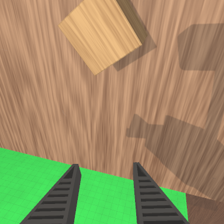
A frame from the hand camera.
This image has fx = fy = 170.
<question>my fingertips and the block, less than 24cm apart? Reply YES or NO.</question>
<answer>YES.</answer>
